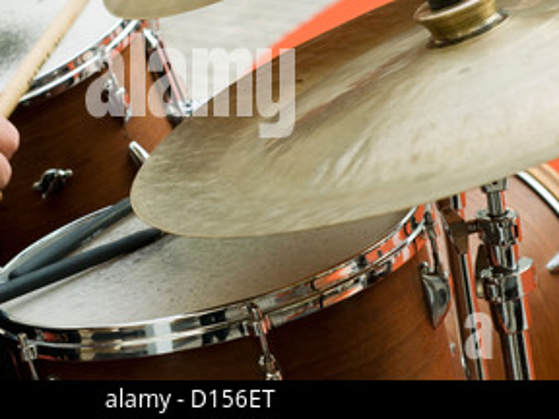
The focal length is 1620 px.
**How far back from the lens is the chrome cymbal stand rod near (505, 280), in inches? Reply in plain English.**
In this image, the depth of the chrome cymbal stand rod near (505, 280) is roughly 52.4 in.

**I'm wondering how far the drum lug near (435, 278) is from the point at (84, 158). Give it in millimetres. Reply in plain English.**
Measured in 3D, the distance from the point at (84, 158) to the drum lug near (435, 278) is 437 mm.

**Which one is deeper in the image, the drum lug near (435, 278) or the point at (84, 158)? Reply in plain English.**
Of the point at (84, 158) and the drum lug near (435, 278), the one farther from the camera is the point at (84, 158).

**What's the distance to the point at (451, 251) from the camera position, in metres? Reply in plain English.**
Relative to the camera, the point at (451, 251) sits at a depth of 1.389 m.

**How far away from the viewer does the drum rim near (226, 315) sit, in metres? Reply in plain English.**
The drum rim near (226, 315) lies at roughly 1.255 m from the camera.

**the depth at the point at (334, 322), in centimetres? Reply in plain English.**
The point at (334, 322) lies at roughly 129.1 cm from the camera.

